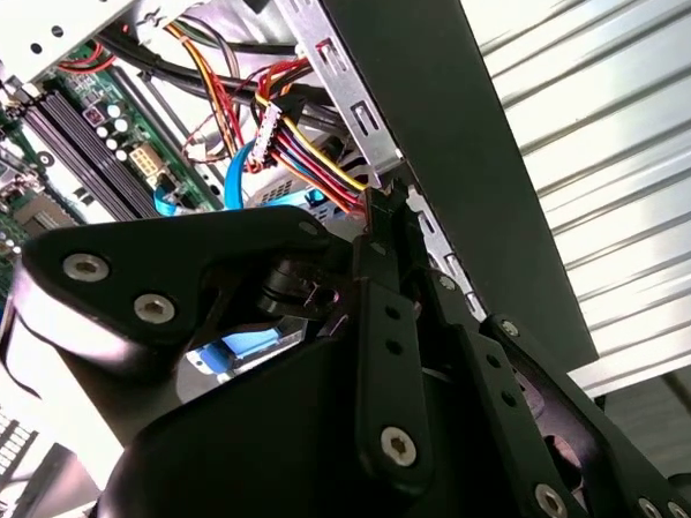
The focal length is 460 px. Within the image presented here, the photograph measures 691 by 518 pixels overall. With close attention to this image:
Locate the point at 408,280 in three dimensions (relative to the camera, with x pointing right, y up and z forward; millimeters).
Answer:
(17, -6, 125)

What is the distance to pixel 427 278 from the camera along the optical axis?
0.121 metres

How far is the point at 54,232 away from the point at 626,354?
19.53 inches

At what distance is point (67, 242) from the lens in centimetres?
7.5

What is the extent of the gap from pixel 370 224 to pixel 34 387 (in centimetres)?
8.7

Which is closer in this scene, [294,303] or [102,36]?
[294,303]

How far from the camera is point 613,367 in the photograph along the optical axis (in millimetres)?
447

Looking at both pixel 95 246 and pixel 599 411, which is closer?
pixel 95 246

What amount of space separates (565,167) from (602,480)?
0.309 metres

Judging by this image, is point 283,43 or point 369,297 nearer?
point 369,297

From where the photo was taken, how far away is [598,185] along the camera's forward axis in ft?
1.161

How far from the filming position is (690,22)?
11.43 inches

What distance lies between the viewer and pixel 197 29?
272 millimetres

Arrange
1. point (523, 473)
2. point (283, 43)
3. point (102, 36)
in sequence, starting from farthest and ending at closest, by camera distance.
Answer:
point (283, 43) → point (102, 36) → point (523, 473)

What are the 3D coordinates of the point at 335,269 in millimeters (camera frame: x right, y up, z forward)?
(-3, -3, 117)

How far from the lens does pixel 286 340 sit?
228 mm

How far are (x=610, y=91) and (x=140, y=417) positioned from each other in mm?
357

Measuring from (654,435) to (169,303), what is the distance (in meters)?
1.724

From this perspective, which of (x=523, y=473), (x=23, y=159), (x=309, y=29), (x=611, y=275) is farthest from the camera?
(x=611, y=275)

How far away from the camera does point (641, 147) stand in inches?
13.21

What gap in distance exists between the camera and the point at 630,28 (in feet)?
0.960

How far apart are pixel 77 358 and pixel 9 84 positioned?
0.306 metres

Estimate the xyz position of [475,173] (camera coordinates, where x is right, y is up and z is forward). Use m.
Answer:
(0.047, 0.031, 0.163)
